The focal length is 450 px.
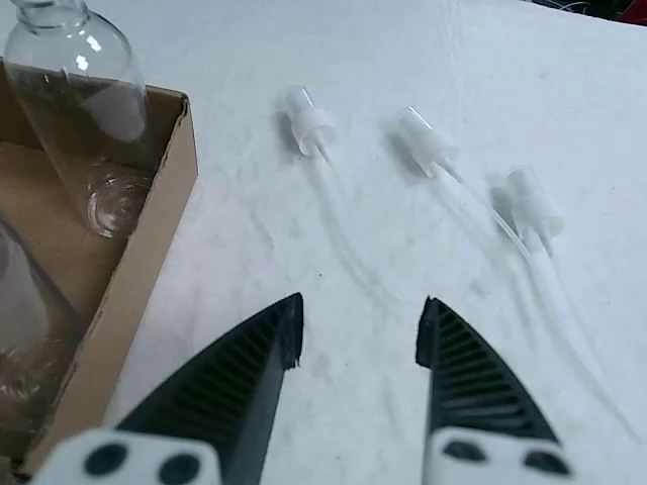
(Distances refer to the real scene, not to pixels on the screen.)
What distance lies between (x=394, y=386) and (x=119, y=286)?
0.120 metres

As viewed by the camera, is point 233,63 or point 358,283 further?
point 233,63

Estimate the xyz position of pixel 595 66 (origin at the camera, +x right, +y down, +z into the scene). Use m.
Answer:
(0.206, -0.139, 0.358)

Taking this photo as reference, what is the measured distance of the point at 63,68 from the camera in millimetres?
143

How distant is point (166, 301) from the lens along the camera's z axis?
0.678 feet

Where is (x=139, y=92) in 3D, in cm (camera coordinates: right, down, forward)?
(-7.1, -5.5, 16.7)

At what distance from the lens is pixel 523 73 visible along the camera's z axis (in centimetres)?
34.0

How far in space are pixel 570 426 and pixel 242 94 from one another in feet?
0.831

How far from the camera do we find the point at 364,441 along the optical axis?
0.612 ft

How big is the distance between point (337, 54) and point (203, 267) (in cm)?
19.1

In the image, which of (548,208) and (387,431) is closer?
(387,431)

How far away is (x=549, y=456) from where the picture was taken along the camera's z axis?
0.075 metres

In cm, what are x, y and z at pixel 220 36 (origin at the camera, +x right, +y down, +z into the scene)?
(-7.8, -14.2, 31.6)

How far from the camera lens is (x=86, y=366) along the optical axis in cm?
15.2

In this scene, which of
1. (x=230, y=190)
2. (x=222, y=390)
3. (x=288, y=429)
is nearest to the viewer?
(x=222, y=390)

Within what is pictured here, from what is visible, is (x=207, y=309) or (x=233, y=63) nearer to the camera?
(x=207, y=309)

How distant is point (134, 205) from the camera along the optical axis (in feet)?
0.681

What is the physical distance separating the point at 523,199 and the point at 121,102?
0.207 m

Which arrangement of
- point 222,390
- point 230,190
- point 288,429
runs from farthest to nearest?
point 230,190
point 288,429
point 222,390

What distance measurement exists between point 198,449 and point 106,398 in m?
0.127

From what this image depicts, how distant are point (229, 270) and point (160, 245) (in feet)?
0.111

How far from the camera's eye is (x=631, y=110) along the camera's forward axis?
13.12 inches

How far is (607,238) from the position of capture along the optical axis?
10.39 inches
